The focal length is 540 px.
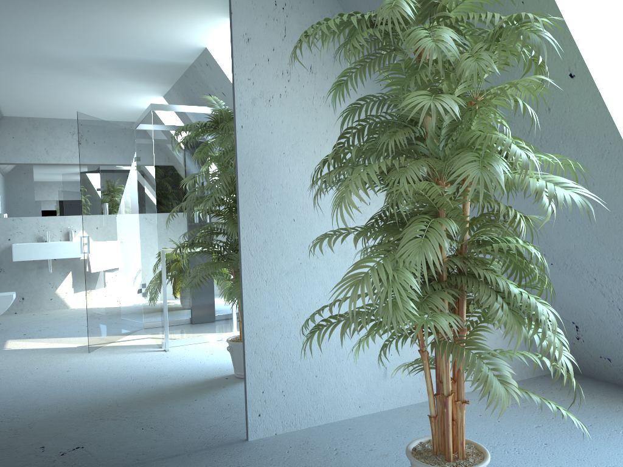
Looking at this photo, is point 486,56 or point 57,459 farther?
point 57,459

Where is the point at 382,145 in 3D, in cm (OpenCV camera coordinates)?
(23, -28, 174)

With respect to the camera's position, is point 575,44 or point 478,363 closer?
point 478,363

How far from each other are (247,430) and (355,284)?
4.83 ft

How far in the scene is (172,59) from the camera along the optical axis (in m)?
2.49

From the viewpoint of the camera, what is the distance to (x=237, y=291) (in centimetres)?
264

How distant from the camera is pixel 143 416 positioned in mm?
2448

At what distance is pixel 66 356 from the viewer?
90.8 inches

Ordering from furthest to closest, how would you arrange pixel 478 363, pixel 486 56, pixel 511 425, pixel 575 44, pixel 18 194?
1. pixel 511 425
2. pixel 18 194
3. pixel 575 44
4. pixel 478 363
5. pixel 486 56

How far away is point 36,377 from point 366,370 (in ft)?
5.29

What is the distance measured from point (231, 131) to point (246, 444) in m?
1.52

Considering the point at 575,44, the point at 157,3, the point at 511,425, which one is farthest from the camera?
the point at 511,425

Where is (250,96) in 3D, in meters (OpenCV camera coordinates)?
(-0.30, -0.67, 2.64)

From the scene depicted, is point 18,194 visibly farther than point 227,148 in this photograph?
No

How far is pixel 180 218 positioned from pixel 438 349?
1.37 m

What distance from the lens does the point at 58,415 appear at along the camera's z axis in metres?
2.30

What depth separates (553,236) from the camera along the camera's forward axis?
2827 millimetres

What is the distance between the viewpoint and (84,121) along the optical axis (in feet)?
7.64

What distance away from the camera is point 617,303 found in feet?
9.20

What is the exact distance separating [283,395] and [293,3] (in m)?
1.99

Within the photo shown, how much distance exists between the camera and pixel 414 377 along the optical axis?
308cm

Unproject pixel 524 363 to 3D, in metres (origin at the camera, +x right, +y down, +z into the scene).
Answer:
(1.37, 0.84, 3.46)

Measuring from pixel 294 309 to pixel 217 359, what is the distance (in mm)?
453
